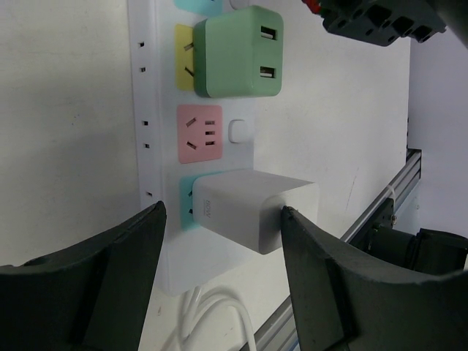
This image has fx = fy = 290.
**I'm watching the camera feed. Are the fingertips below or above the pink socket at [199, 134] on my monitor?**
below

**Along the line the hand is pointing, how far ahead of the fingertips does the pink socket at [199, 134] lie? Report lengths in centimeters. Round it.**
5cm

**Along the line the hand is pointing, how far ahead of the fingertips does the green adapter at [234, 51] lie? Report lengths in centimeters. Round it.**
5cm

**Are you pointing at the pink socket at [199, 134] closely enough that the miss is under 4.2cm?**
yes

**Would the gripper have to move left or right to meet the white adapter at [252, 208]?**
right

